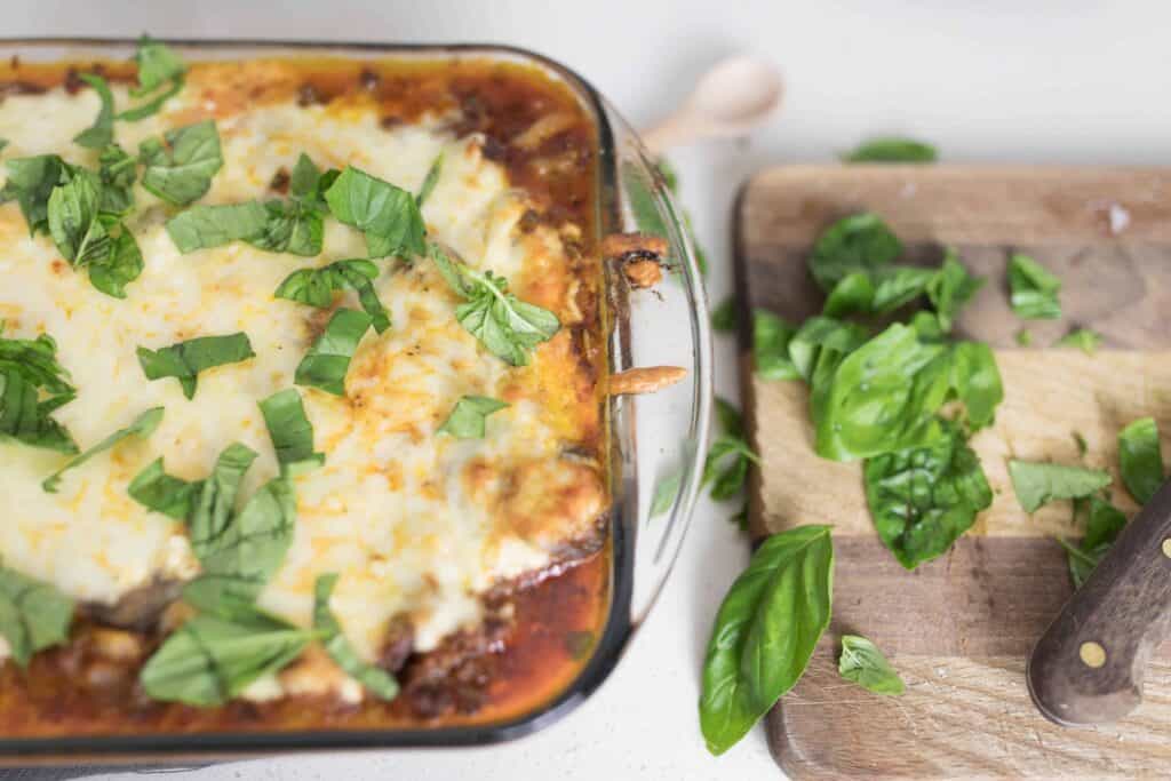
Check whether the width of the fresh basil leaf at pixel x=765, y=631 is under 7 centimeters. Yes.
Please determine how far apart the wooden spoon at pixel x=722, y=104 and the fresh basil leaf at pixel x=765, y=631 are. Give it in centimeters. ~23.9 centimeters.
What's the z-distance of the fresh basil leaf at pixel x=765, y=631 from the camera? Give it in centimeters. ~54.2 centimeters.
